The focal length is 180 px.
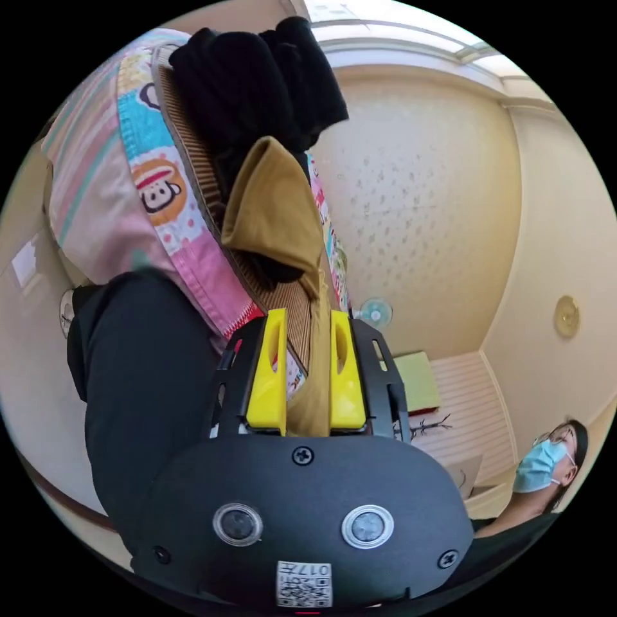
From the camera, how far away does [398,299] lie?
2.318 metres

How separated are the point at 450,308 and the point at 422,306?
507mm

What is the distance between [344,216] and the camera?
5.884 ft

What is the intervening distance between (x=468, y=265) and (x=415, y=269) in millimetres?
815

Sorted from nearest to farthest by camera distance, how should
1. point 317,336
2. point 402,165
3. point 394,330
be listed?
point 317,336 < point 402,165 < point 394,330

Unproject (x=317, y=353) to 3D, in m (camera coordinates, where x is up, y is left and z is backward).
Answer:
(-0.139, -0.024, -0.631)

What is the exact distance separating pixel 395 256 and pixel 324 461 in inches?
90.72

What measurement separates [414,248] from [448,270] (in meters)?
0.623

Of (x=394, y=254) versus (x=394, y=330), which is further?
(x=394, y=330)

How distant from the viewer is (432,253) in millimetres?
1856

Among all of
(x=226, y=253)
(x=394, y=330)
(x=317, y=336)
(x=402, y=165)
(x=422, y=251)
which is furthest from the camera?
(x=394, y=330)

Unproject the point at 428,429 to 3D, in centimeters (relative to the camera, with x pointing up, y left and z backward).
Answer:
(-175.6, -180.0, -209.3)

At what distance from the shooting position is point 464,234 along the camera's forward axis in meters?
1.601

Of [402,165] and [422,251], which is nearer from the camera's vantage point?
[402,165]

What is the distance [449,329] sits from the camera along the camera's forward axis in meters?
2.460

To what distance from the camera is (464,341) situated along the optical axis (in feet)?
8.365

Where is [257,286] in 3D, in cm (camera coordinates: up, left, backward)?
(5.4, 10.3, -33.6)

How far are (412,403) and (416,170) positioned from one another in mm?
3062

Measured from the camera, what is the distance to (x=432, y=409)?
7.272ft

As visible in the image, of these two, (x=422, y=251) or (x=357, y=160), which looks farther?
(x=422, y=251)

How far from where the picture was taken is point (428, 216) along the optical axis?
5.294ft

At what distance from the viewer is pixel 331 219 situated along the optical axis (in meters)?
1.824

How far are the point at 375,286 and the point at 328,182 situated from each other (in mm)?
1377
